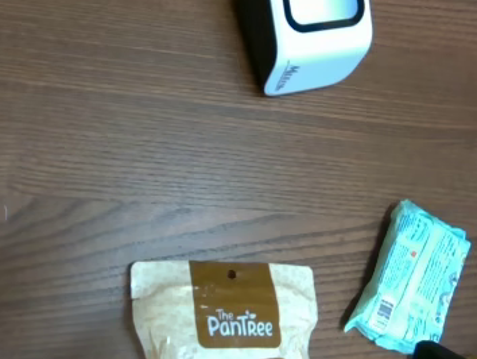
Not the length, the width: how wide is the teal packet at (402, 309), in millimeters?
71
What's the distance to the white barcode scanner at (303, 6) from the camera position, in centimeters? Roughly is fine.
33
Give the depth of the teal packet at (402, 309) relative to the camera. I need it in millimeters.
359
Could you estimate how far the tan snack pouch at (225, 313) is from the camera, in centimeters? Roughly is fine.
32
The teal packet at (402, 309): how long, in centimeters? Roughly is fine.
12
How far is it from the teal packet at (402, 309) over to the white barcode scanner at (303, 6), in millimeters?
255
